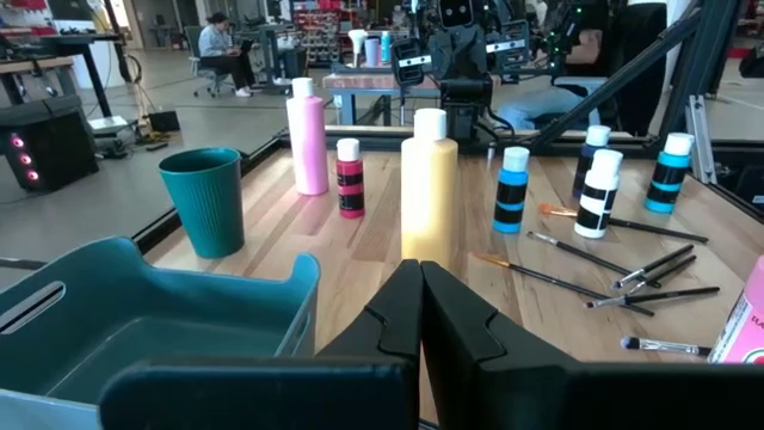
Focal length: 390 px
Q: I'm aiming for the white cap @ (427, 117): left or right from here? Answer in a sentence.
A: The side of the gripper that the white cap @ (427, 117) is on is the right.
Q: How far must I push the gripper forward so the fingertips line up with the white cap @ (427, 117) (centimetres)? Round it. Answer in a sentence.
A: The remaining forward travel before the fingers are even with the white cap @ (427, 117) is 24 centimetres.
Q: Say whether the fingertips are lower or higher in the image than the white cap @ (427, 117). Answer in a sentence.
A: In the image, the fingertips appear lower than the white cap @ (427, 117).
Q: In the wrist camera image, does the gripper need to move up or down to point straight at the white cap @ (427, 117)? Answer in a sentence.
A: To aim directly at the white cap @ (427, 117), the end effector must shift, in its own camera frame, up.
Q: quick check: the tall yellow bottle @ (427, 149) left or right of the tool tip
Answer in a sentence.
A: Horizontally, the tall yellow bottle is offset from the gripper to the right.
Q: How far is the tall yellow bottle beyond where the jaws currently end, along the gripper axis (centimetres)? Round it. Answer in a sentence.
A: Measured along the approach axis, the fingertips are short of the tall yellow bottle by 23 centimetres.
